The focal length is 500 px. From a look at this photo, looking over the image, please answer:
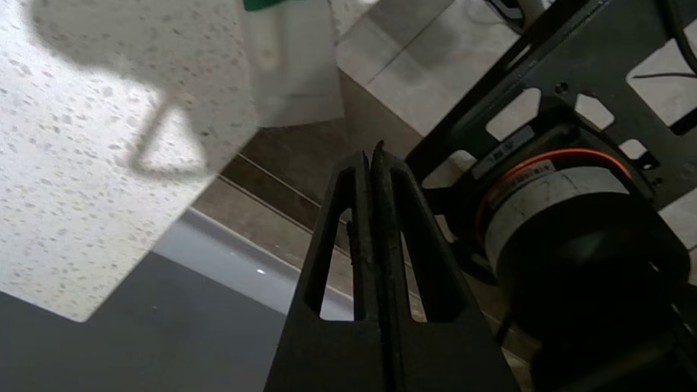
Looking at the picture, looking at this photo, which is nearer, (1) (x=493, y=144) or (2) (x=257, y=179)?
(1) (x=493, y=144)

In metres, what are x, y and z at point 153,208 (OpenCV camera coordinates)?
(-0.108, 0.007, 0.272)

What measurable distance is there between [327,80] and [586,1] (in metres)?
0.13

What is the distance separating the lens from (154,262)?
2.065 feet

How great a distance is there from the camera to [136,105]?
23.1 centimetres

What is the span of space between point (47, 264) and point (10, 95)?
4.58 inches

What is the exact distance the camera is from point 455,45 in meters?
1.11

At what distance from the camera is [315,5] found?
20.0 cm

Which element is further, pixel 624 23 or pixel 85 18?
pixel 624 23

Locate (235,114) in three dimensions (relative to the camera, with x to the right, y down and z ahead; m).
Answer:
(-0.054, -0.039, 0.237)

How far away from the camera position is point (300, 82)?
0.730ft

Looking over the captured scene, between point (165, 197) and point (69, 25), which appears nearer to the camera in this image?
point (69, 25)

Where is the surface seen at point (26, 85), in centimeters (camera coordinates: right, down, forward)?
(-14.7, -5.0, 22.0)

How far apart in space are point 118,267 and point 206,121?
0.12m

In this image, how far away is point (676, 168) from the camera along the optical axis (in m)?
0.30

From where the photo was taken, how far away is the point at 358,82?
114.7 centimetres

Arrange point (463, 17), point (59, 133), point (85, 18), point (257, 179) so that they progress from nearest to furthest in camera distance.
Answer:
point (85, 18), point (59, 133), point (257, 179), point (463, 17)

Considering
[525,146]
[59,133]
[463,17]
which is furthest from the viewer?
[463,17]

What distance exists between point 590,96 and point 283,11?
0.553ft

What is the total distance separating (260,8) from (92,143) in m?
0.11

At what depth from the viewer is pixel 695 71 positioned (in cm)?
25.4

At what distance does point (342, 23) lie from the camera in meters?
0.21

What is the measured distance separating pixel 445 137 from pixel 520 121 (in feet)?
0.13
